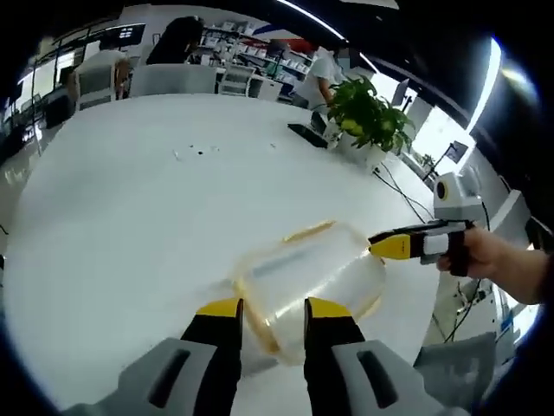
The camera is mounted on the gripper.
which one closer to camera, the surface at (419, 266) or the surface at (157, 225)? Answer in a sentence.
Of the surface at (419, 266) and the surface at (157, 225), the one in front from the camera's view is the surface at (157, 225).
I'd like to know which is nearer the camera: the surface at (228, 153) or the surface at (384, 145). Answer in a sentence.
Out of the surface at (228, 153) and the surface at (384, 145), closest to the camera is the surface at (228, 153).
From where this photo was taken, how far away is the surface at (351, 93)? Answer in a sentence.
Measured from the camera, the surface at (351, 93) is 502 millimetres away.
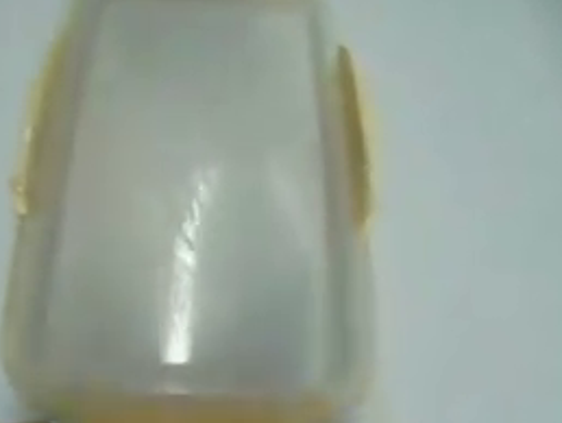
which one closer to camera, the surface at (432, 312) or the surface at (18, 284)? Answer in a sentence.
Of the surface at (432, 312) and the surface at (18, 284), the one in front from the camera's view is the surface at (18, 284).
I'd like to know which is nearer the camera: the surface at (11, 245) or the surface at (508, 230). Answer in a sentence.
Out of the surface at (11, 245) and the surface at (508, 230), closest to the camera is the surface at (11, 245).
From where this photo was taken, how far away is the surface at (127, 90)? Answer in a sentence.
Measured from the camera, the surface at (127, 90) is 156 millimetres away.
